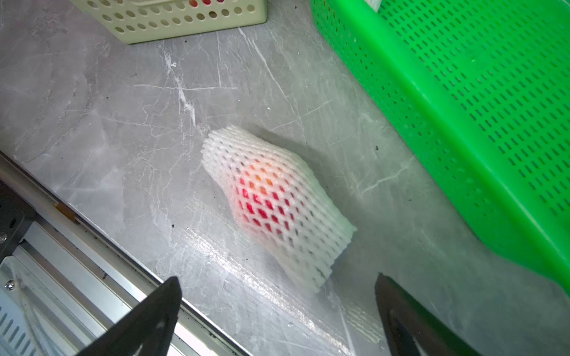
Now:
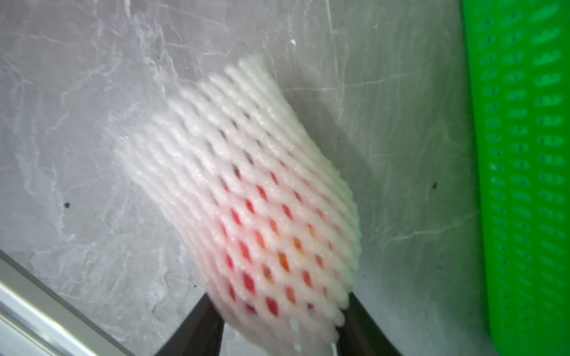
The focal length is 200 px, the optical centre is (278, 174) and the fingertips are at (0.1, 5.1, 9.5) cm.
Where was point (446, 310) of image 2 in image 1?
[436, 233]
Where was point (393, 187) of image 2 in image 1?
[350, 158]
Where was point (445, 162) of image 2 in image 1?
[376, 133]
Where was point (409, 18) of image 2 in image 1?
[321, 76]
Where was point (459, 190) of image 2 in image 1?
[395, 145]
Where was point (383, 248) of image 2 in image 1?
[361, 198]
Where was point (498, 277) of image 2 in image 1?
[453, 185]
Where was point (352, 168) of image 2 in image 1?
[320, 156]
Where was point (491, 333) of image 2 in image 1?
[478, 237]
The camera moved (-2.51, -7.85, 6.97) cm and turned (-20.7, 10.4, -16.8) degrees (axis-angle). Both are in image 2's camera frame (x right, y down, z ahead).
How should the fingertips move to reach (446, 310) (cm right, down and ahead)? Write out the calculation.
In image 1: (436, 233)
Lens distortion: small
Corrected for the turn = (436, 233) rotated by (20.7, -10.4, 16.8) degrees = (367, 189)
Shift in y = 189 - 310 = -121 px
Pixels from centre = 189 - 174 = 15 px
Depth = (focal length * move down - pixels from centre * move ahead) / shift = (200 * (-7.85) - 15 * 6.97) / (-121) = (-1570 - 104.55) / (-121) = -1674.55 / (-121) = 13.8 cm
Right of the camera ≈ 11.6 cm
Down from the camera ≈ 8.8 cm
From the fingertips = (right, down, depth) - fingertips = (11.6, 8.8, 13.8) - (0.1, 5.1, 9.5) = (11.5, 3.7, 4.3) cm
Between the fingers? no
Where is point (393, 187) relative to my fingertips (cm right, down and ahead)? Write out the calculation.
In image 1: (350, 158)
Lens distortion: small
Corrected for the turn = (350, 158) rotated by (20.7, -10.4, 16.8) degrees = (328, 101)
Shift in y = 101 - 187 = -86 px
Pixels from centre = 101 - 174 = -73 px
Depth = (focal length * move down - pixels from centre * move ahead) / shift = (200 * (-7.85) - (-73) * 6.97) / (-86) = (-1570 - (-508.81)) / (-86) = -1061.19 / (-86) = 12.3 cm
Right of the camera = (x - centre x) * depth / focal length = (393 - 278) * 12.3 / 200 = 7.1 cm
Down from the camera = (y - centre y) * depth / focal length = (187 - 174) * 12.3 / 200 = 0.8 cm
From the fingertips = (right, down, depth) - fingertips = (7.1, 0.8, 12.3) - (0.1, 5.1, 9.5) = (7.0, -4.3, 2.8) cm
Between the fingers? no
